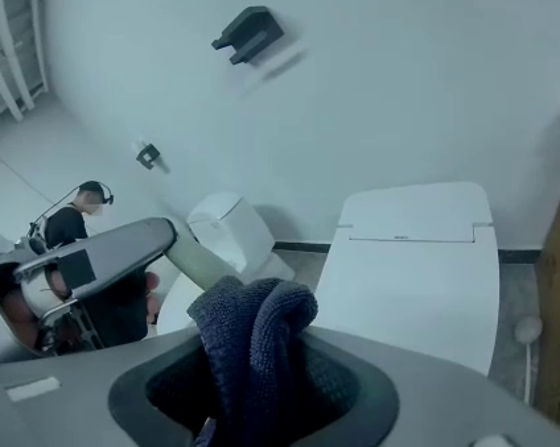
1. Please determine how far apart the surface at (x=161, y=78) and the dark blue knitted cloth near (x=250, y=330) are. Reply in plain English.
The dark blue knitted cloth near (x=250, y=330) lies at a distance from the surface at (x=161, y=78) of about 1.088 meters.
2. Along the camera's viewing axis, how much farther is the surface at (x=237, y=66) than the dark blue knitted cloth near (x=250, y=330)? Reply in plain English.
In this image, the surface at (x=237, y=66) is behind the dark blue knitted cloth near (x=250, y=330) by roughly 0.490 meters.
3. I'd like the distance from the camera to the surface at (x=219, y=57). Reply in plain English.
The z-distance from the camera to the surface at (x=219, y=57) is 0.557 meters.
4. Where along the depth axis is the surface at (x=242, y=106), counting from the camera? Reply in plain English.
The photo places the surface at (x=242, y=106) at a depth of 0.696 meters.
